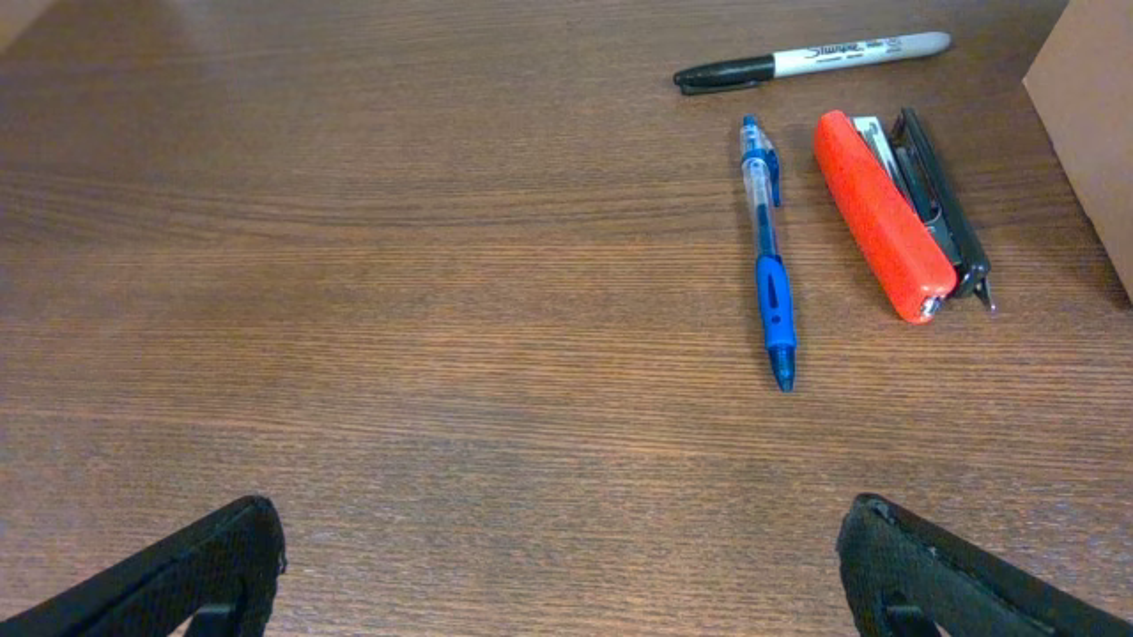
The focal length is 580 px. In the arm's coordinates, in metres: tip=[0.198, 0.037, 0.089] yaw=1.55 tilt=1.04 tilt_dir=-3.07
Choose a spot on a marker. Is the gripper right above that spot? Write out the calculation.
Marker: at (737, 73)
Going straight down, the gripper lands at: (615, 603)
Offset right in the picture: about 0.073 m
Offset up in the picture: about 0.245 m
Picture right, in the arm's axes = (cos(yaw), sin(yaw)) = (cos(1.55), sin(1.55)) = (0.021, 1.000)
Picture up, in the arm's axes = (-sin(yaw), cos(yaw)) = (-1.000, 0.021)
Move = offset right * picture right + offset up * picture up = 0.073 * (0.021, 1.000) + 0.245 * (-1.000, 0.021) = (-0.243, 0.078) m
New position = tip + move = (0.198, 0.037) + (-0.243, 0.078) = (-0.045, 0.115) m
Distance to move = sqrt((-0.243)^2 + 0.078^2) = 0.255 m
Lined up (within 0.02 m)? 0.255 >= 0.02, so no
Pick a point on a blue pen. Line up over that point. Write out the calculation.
Blue pen: at (762, 160)
Going straight down, the gripper lands at: (615, 603)
Offset right in the picture: about 0.074 m
Offset up in the picture: about 0.180 m
Picture right, in the arm's axes = (cos(yaw), sin(yaw)) = (cos(1.55), sin(1.55)) = (0.021, 1.000)
Picture up, in the arm's axes = (-sin(yaw), cos(yaw)) = (-1.000, 0.021)
Move = offset right * picture right + offset up * picture up = 0.074 * (0.021, 1.000) + 0.180 * (-1.000, 0.021) = (-0.178, 0.078) m
New position = tip + move = (0.198, 0.037) + (-0.178, 0.078) = (0.020, 0.115) m
Distance to move = sqrt((-0.178)^2 + 0.078^2) = 0.194 m
Lined up to begin with (within 0.02 m)? 0.194 >= 0.02, so no
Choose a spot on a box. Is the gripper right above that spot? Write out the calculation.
Box: at (1080, 76)
Going straight down, the gripper lands at: (615, 603)
Offset right in the picture: about 0.199 m
Offset up in the picture: about 0.187 m
Picture right, in the arm's axes = (cos(yaw), sin(yaw)) = (cos(1.55), sin(1.55)) = (0.021, 1.000)
Picture up, in the arm's axes = (-sin(yaw), cos(yaw)) = (-1.000, 0.021)
Move = offset right * picture right + offset up * picture up = 0.199 * (0.021, 1.000) + 0.187 * (-1.000, 0.021) = (-0.183, 0.203) m
New position = tip + move = (0.198, 0.037) + (-0.183, 0.203) = (0.015, 0.240) m
Distance to move = sqrt((-0.183)^2 + 0.203^2) = 0.273 m
Lined up (within 0.02 m)? 0.273 >= 0.02, so no
